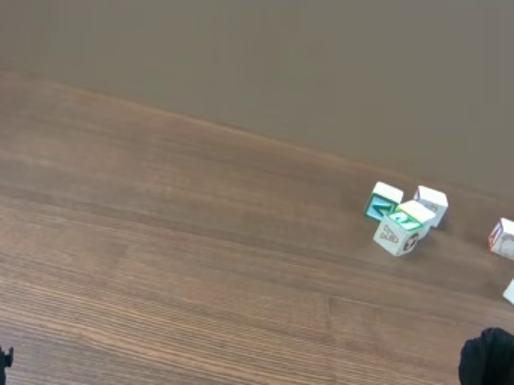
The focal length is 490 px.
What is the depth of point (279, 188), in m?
0.514
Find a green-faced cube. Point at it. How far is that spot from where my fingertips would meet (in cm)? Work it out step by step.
Where the fingertips would meet: at (235, 356), depth ≈ 9.5 cm
Green-faced cube: at (400, 229), depth ≈ 45.0 cm
Ahead = object depth − fingertip depth = 45.0 − 9.5 = 35.5 cm
Right of the fingertips ≈ 15.0 cm
Down from the fingertips ≈ 0.9 cm
Total distance = √(ahead² + right² + down²) = √(35.5² + 15.0² + 0.9²) = 38.5 cm
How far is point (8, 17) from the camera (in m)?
0.580
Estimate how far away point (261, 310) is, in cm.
35.3
